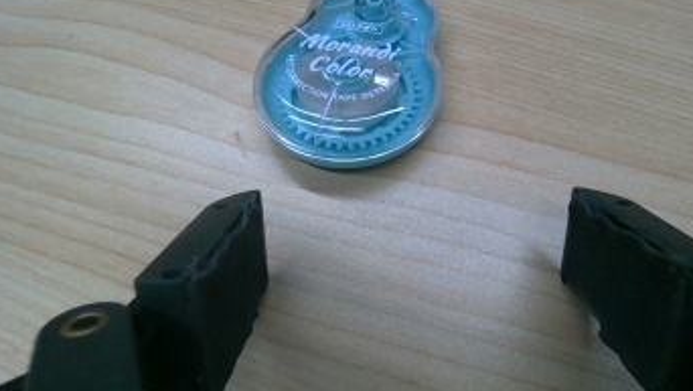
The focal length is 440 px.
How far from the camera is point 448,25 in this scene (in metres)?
0.148

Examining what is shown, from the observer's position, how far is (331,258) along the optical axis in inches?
4.33

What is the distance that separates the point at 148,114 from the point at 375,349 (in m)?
0.096

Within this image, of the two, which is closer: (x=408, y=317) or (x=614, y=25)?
(x=408, y=317)

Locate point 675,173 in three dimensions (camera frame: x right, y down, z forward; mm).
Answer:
(91, -6, 115)

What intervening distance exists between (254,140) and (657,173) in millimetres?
113

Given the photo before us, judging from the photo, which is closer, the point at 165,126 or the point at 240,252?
the point at 240,252

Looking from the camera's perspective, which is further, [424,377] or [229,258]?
[424,377]

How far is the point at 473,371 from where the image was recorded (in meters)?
0.095

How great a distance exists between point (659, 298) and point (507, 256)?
4.5cm

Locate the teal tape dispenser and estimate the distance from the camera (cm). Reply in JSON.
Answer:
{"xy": [353, 73], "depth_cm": 11.7}

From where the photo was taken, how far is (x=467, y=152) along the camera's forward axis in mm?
122

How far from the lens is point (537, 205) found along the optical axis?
113mm

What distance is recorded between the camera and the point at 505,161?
0.393ft

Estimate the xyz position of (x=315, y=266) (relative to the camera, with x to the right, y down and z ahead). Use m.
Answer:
(-0.007, 0.017, 0.109)

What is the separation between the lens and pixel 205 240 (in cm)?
7.2

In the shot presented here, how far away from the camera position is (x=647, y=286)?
0.212 ft
